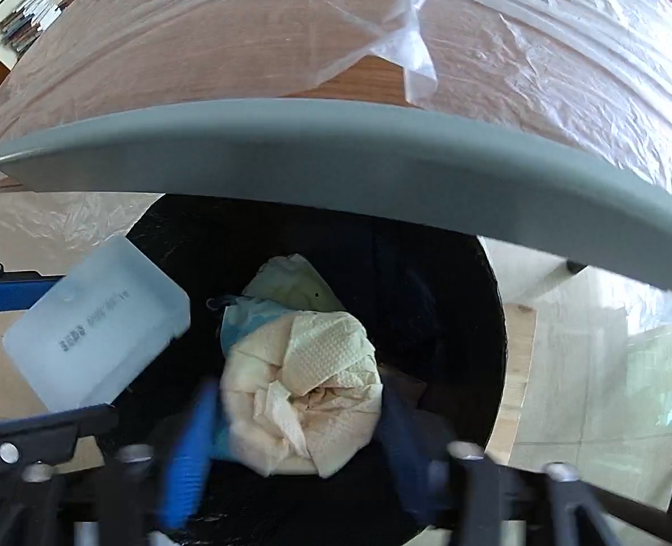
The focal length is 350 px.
Let me know the depth of the brown table near <216, 51>.
a. 7.8 centimeters
b. 18.1 centimeters
c. 11.9 centimeters
Answer:
c
Looking at this photo, is the crumpled paper towel near <307, 391> or the point at <436, 545> farther from where the picture was taken?
a. the point at <436, 545>
b. the crumpled paper towel near <307, 391>
Answer:
a
Going by depth from the camera, is the point at <106, 422> the nearer one relative to the black trash bin near <454, 283>?
a. No
b. Yes
Answer:
b
